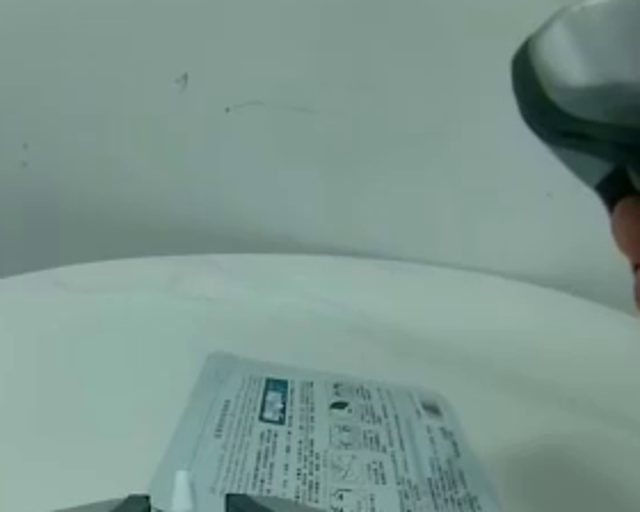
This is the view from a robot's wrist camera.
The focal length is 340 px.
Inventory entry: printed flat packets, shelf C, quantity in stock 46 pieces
Operator: Find the distance between the spot at pixel x=460, y=481 and the camera. In mm, please. Roughly is fine.
Robot: 149 mm
Operator: What's the depth to the spot at pixel x=72, y=142? In mm, please. Roughly is fine.
Robot: 402 mm
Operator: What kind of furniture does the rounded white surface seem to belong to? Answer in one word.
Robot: Table
Operator: Give me the range from the camera to the spot at pixel x=108, y=154. In mm, please. Roughly is fine.
Robot: 416 mm
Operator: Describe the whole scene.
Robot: A light-coloured packet with dense print and small pictures lies on a white surface with a curved edge, in front of a pale wall with a few dark marks. At the upper right, fingers hold a rounded grey and black object that is partly out of view. Parts of what looks like a gripper show along the bottom edge.
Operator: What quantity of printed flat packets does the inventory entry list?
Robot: The entry lists 46 pieces in stock.
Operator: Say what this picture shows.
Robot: A pale flat packet covered in printed text lies on a round white surface, while a hand at the right edge holds a grey and black object.
Operator: Seen from the camera, which is farther off, the packet at x=344, y=449 or the spot at pixel x=305, y=293?
Robot: the spot at pixel x=305, y=293
